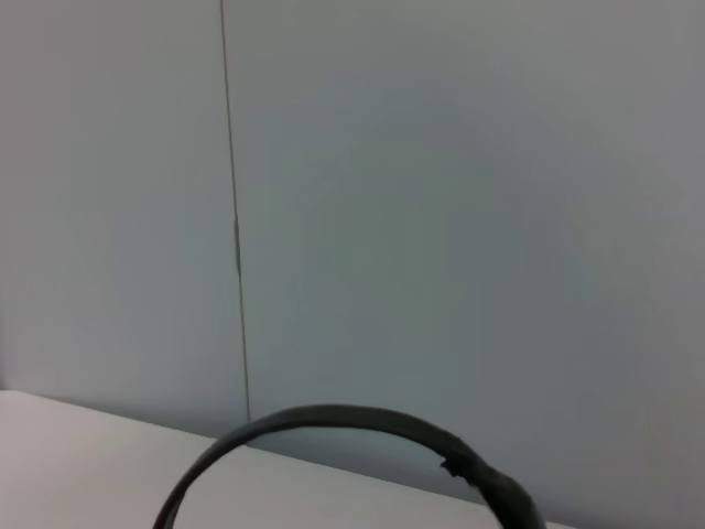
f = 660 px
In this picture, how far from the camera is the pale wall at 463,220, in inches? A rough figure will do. Roughly 20 inches.
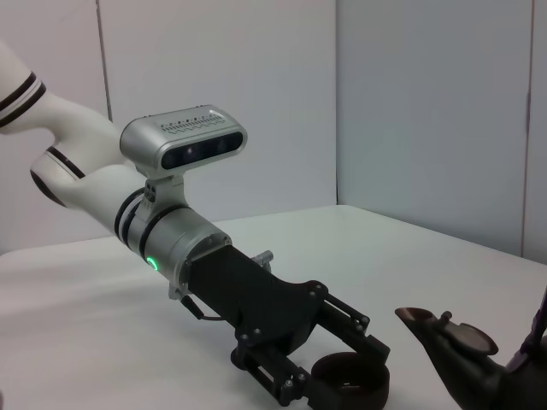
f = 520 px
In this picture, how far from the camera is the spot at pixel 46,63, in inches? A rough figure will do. Roughly 29 inches.
